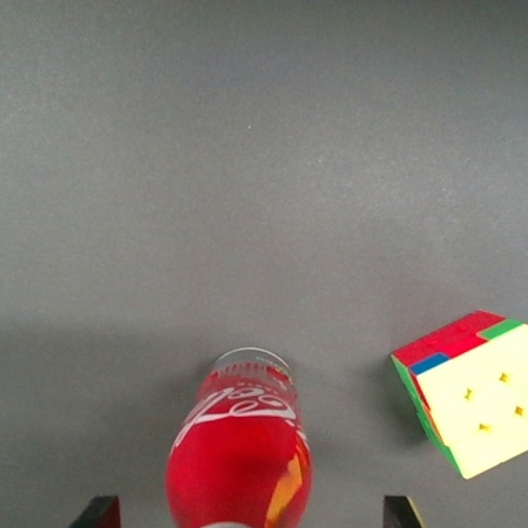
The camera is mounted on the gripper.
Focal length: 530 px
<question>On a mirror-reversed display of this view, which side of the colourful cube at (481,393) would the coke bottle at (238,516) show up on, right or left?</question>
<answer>right</answer>
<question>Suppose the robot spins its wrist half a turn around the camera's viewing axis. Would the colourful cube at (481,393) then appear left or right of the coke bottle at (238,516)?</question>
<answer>left</answer>
